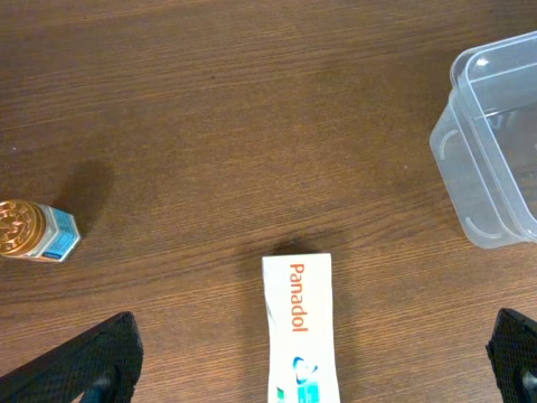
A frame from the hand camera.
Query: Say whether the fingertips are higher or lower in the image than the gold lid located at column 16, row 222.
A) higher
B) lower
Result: B
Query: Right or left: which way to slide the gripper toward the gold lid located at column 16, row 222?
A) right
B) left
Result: B
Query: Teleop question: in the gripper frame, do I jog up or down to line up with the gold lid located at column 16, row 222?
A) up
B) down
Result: B
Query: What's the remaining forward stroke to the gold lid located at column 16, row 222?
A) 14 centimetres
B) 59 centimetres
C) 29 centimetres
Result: A
